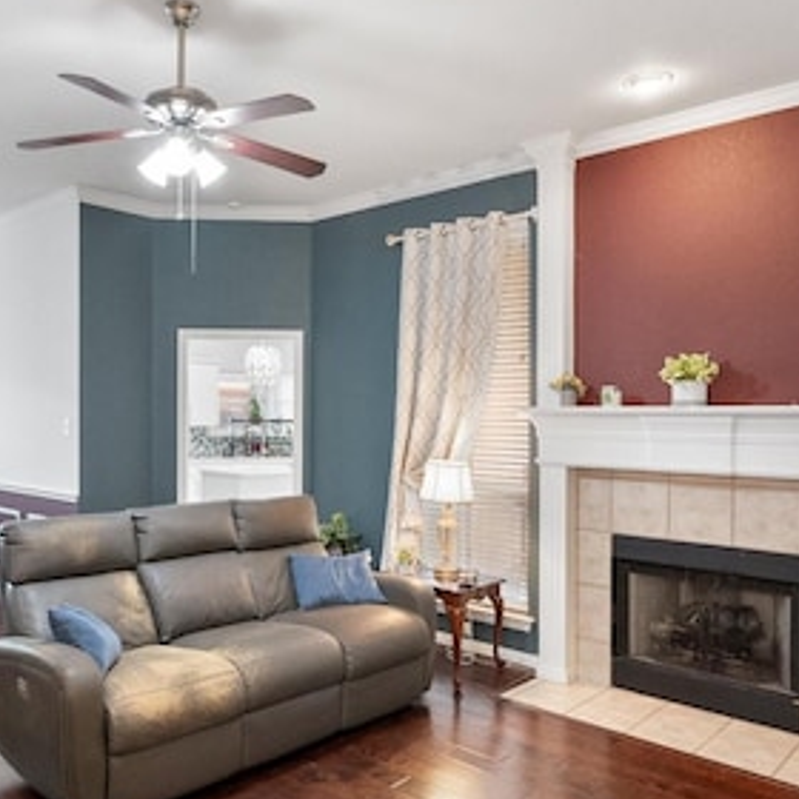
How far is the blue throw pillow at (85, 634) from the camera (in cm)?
324.6
